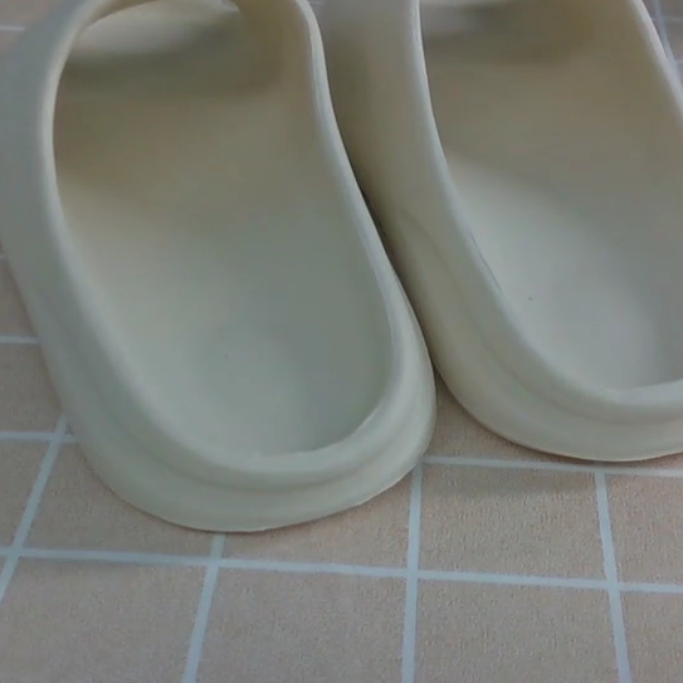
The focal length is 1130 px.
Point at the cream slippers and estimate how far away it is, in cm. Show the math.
Pixel: (361, 234)
Edges: (29, 311), (362, 199)
Apparent span = sqrt((362 - 29)^2 + (311 - 199)^2) = 351 px
Physical span: about 9.6 cm
Depth = focal length * physical span / apparent span = 1130 * 9.6 / 351 = 30.9 cm
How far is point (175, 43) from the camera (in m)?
0.379
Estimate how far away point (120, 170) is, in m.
0.367
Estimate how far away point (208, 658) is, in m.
0.259
